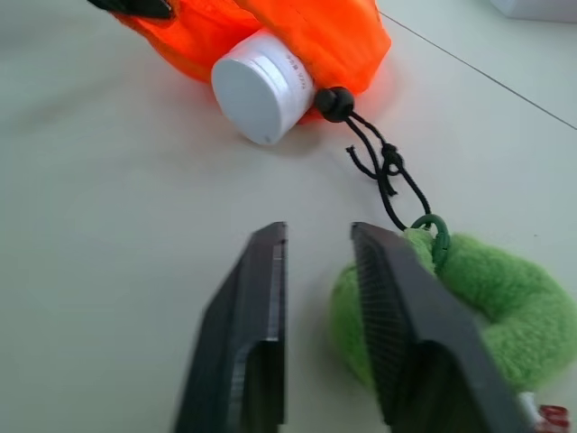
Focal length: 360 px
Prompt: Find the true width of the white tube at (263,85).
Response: My estimate is 0.043 meters.

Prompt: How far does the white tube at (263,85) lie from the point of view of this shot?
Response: Somewhere near 0.154 meters.

